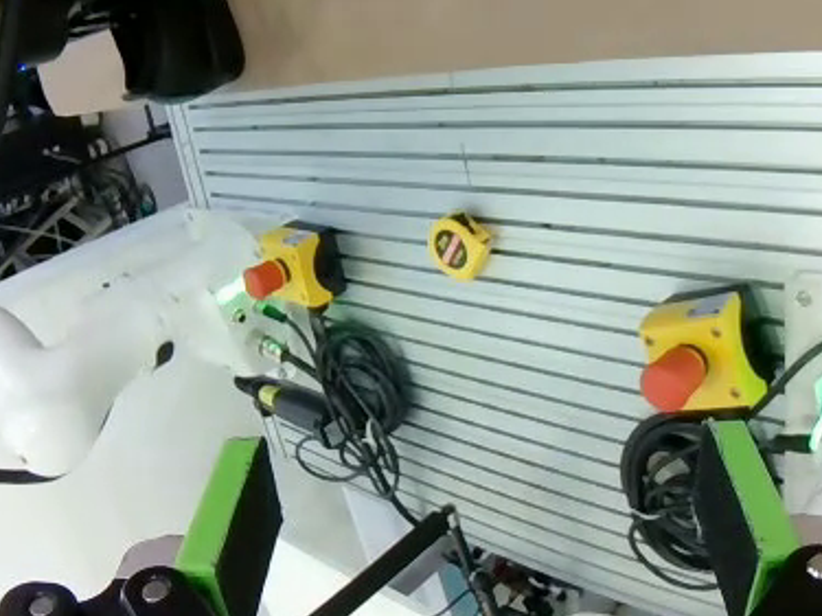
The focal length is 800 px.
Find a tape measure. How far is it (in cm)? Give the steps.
Location: (461, 246)
Edges: (432, 228), (484, 263)
Size in pixels = √((484 - 432)² + (263 - 228)²) = 63 px
Real size ≈ 6.0 cm
Distance from the camera = focal length × real size / size in pixels = 800 × 6.0 / 63 = 76.2 cm
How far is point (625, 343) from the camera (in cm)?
67.0
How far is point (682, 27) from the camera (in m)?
0.389
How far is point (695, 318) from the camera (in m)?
0.554
